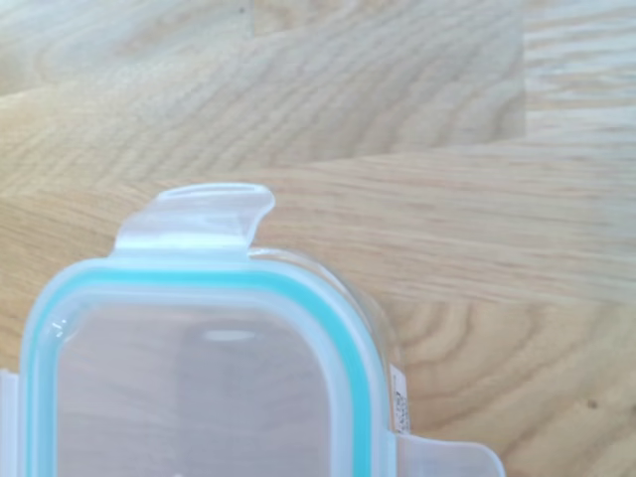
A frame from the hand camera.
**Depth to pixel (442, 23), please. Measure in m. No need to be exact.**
~0.20 m

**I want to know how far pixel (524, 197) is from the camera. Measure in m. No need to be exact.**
~0.18 m

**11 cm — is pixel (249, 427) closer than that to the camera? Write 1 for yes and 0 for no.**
0

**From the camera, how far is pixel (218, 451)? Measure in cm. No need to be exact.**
~24 cm

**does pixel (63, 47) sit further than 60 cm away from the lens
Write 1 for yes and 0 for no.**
0

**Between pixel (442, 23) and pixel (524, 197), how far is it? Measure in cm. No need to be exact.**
~6 cm

